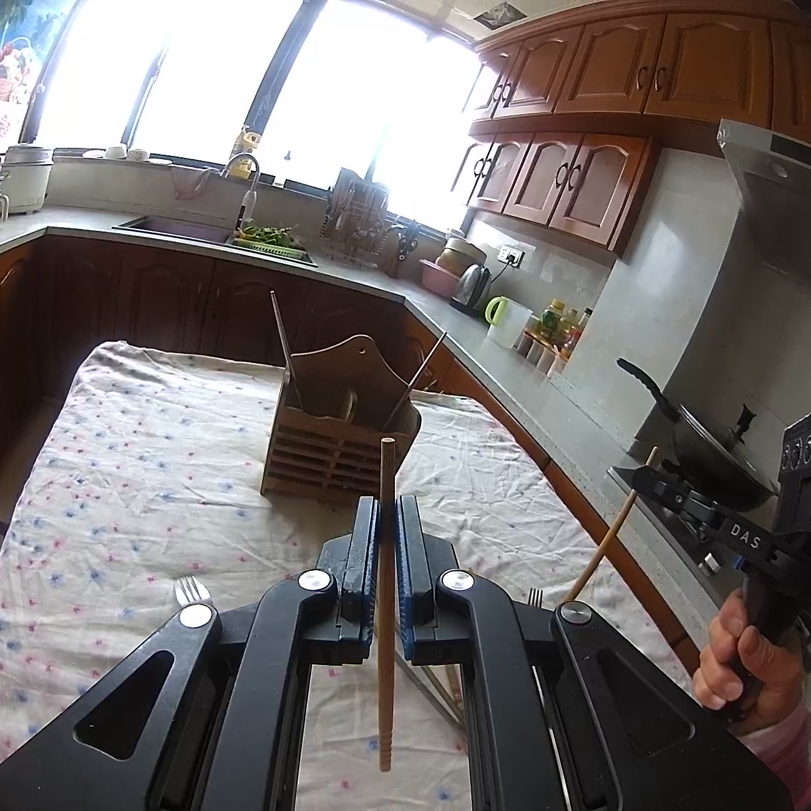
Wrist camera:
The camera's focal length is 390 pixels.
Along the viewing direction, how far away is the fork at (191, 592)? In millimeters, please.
270 millimeters
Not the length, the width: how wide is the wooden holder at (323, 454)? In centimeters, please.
14.7 centimeters
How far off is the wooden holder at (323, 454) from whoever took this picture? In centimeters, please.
39.6 centimeters
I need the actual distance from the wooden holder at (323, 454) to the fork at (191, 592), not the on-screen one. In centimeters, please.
19.4 centimeters
